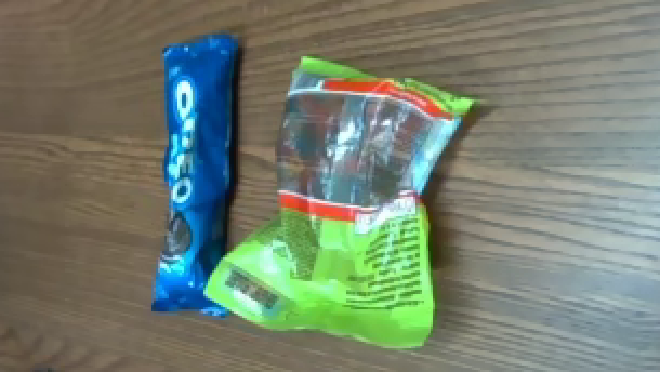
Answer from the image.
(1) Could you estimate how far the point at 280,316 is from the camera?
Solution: Roughly 0.416 metres from the viewpoint.
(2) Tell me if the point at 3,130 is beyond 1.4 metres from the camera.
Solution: no
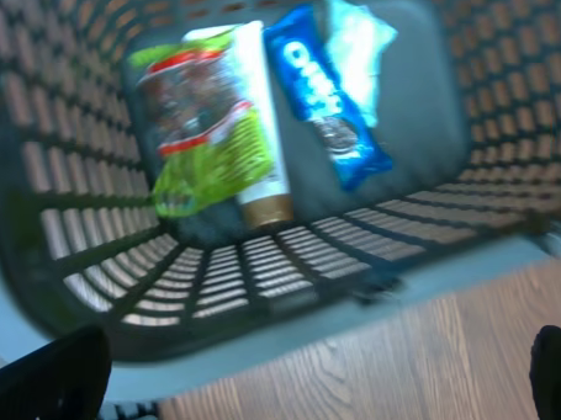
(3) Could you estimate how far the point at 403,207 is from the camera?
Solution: Roughly 0.376 metres from the viewpoint.
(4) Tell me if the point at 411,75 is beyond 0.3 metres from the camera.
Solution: yes
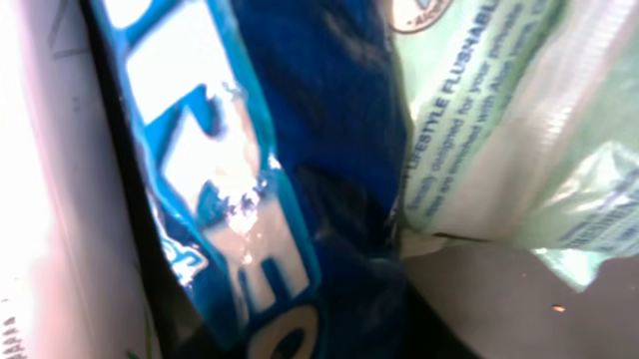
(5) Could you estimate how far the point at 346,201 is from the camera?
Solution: Roughly 0.062 metres from the viewpoint.
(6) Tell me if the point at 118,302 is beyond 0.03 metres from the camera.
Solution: yes
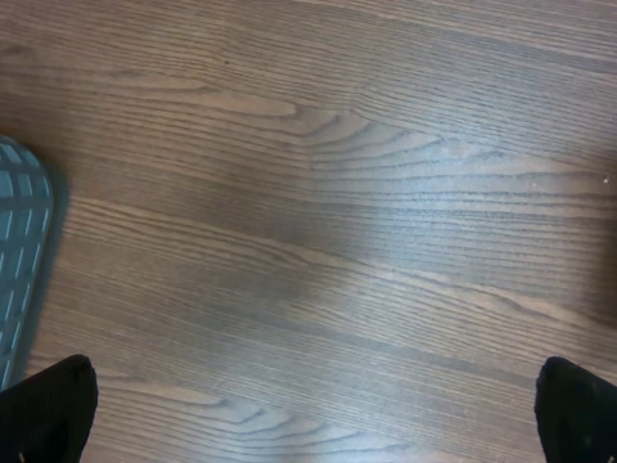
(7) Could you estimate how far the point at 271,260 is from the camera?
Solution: Roughly 0.389 metres from the viewpoint.
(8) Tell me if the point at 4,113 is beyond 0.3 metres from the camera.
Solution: yes
